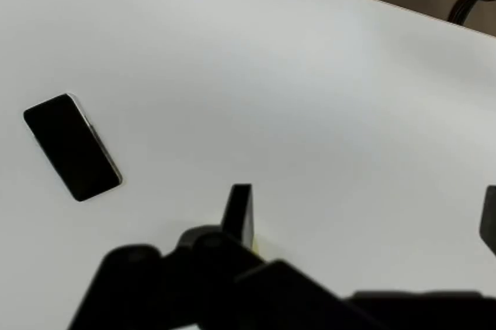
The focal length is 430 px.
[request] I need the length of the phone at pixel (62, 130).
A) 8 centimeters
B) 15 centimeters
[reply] B)
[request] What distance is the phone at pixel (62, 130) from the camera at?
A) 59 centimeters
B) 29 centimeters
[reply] A)
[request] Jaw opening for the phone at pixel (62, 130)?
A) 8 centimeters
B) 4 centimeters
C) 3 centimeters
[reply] A)
